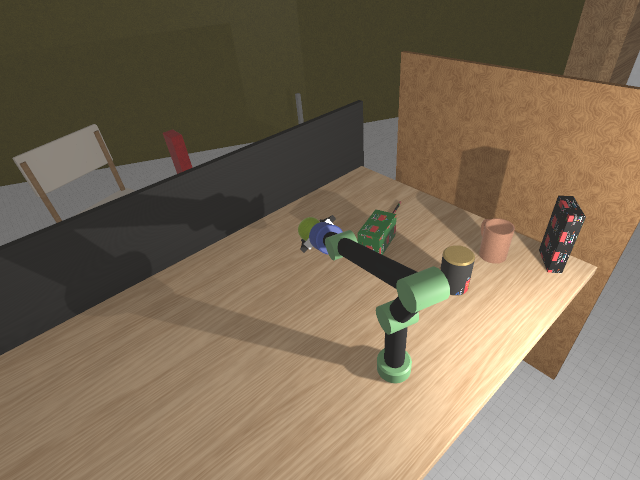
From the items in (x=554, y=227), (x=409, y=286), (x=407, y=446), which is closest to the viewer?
(x=409, y=286)

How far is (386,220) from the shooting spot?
43.56 inches

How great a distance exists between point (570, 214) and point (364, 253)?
52.7 centimetres

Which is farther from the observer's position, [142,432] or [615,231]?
[615,231]

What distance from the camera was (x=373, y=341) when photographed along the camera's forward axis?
0.882m

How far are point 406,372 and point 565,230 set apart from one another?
0.520 m

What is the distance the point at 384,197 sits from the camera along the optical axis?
1344 millimetres

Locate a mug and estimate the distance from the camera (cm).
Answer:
(495, 242), 100.3 cm

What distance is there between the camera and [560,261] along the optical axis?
97.3 centimetres

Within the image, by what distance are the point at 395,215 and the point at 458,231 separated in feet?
0.684

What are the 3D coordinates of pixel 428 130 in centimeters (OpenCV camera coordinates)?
(42.4, -42.8, 150.2)

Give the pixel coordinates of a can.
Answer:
(457, 268)

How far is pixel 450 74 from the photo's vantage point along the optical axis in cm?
132.4

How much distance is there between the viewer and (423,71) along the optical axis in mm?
1398

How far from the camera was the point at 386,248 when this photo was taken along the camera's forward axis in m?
1.126

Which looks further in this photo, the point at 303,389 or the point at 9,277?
the point at 9,277

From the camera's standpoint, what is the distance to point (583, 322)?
137.6 centimetres

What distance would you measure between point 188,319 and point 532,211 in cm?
116.4

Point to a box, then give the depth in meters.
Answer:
[561, 233], 0.929 meters

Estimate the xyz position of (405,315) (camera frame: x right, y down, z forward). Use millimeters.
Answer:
(144, 127, 646)
